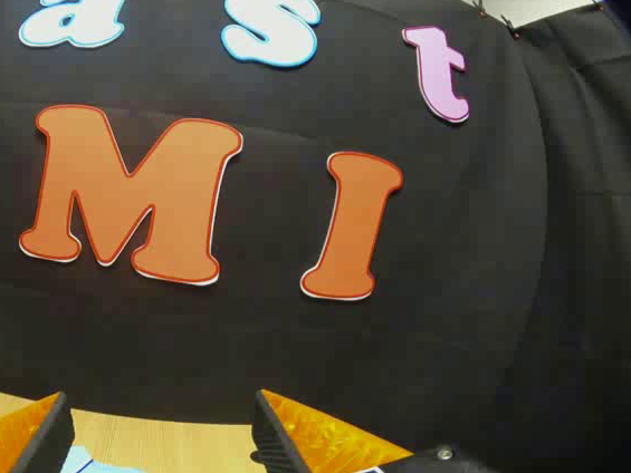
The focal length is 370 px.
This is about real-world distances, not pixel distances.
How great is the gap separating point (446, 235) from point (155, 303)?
0.634 meters

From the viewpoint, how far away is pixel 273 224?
2.055ft

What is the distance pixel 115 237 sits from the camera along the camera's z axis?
0.518 meters

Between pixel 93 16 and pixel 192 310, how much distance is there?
69.6 cm

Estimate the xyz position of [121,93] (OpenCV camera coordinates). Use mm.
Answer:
(-316, -298, 515)

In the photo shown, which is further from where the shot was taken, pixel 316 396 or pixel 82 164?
pixel 316 396

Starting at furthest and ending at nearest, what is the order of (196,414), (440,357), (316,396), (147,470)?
(440,357) > (316,396) > (196,414) > (147,470)

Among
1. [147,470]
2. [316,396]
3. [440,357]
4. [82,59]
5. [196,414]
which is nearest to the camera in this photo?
[147,470]

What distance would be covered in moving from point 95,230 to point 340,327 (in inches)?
19.93

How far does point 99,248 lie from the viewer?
508 millimetres

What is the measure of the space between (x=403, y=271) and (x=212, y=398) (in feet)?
1.582

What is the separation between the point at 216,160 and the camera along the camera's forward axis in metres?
0.580

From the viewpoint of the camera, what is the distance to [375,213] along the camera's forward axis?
2.316ft

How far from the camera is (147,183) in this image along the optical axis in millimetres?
535

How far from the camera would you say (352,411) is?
0.756 m

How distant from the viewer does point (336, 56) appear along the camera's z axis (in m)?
0.681

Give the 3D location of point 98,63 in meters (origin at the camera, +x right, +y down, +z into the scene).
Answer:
(-0.357, -0.377, 0.496)

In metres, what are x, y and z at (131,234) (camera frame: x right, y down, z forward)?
(-0.301, -0.004, 0.530)

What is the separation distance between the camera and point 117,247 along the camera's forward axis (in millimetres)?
520

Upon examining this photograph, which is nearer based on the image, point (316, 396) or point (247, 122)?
point (247, 122)

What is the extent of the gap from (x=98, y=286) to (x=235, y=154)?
0.354m

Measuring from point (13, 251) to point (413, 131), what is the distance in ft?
2.792

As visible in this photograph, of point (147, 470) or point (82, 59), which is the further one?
point (82, 59)
